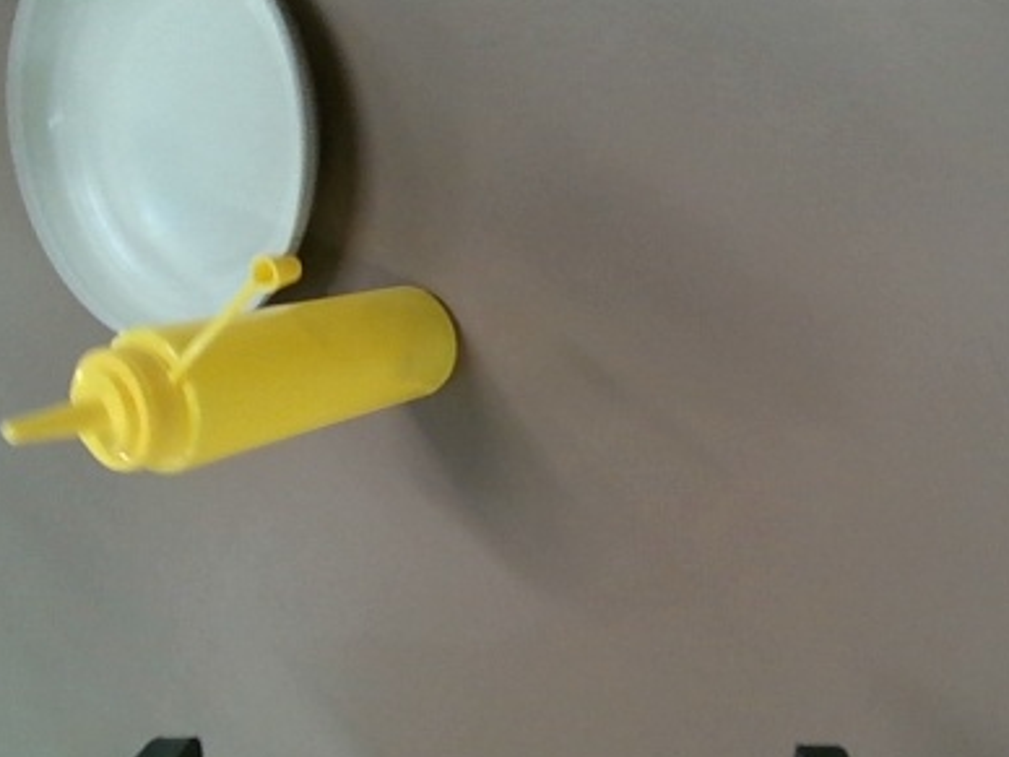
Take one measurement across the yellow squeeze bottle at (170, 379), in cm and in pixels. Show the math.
Actual span ≈ 16.2 cm
Edge pixels: (4, 431), (434, 299)
Span in pixels = √((434 - 4)² + (431 - 299)²) = 450 px
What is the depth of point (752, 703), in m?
0.38
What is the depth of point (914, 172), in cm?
31.4
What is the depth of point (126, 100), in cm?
49.5
